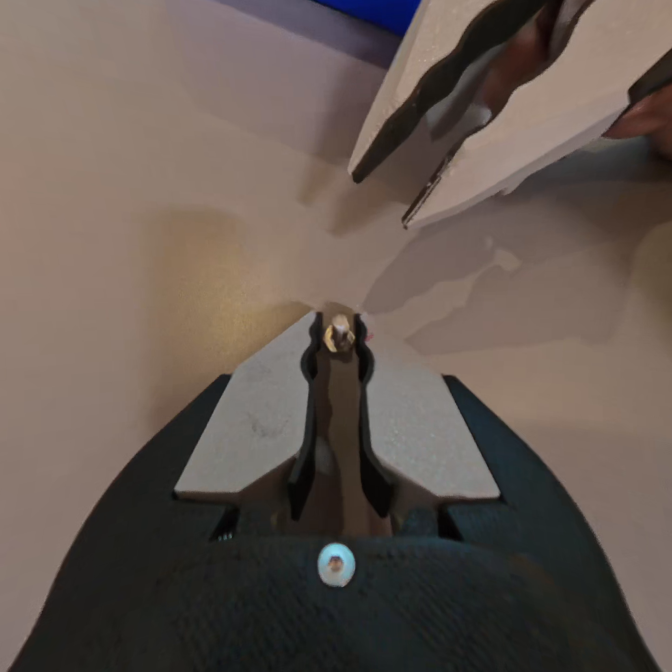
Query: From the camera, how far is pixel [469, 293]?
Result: 176 mm
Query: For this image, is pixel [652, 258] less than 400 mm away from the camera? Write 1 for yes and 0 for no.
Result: 1
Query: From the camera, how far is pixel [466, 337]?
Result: 167 mm
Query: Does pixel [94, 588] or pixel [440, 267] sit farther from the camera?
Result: pixel [440, 267]
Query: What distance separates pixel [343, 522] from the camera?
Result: 134 mm
